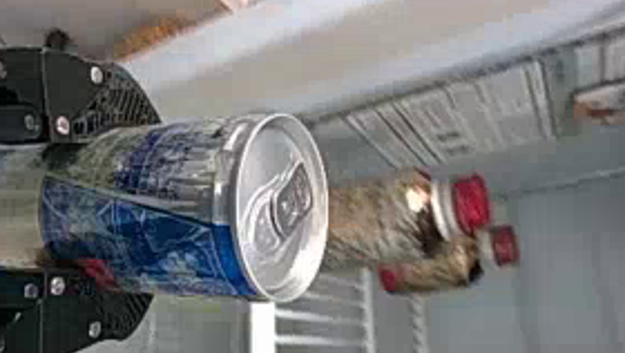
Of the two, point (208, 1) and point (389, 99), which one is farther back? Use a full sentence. Measured from the camera, the farther of point (208, 1) and point (389, 99) is point (208, 1).
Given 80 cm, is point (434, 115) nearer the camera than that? Yep
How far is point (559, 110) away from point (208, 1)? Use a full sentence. Going straight from point (559, 110) to point (208, 1) covers 108.8 cm.
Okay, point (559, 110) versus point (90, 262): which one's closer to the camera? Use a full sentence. Of point (559, 110) and point (90, 262), the lower depth value goes to point (90, 262).
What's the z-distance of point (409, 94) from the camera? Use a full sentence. The distance between the camera and point (409, 94) comes out to 34.9 cm.
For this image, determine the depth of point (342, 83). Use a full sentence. Point (342, 83) has a depth from the camera of 33.2 cm.
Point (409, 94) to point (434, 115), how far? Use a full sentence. Measured point to point, point (409, 94) and point (434, 115) are 3.9 cm apart.
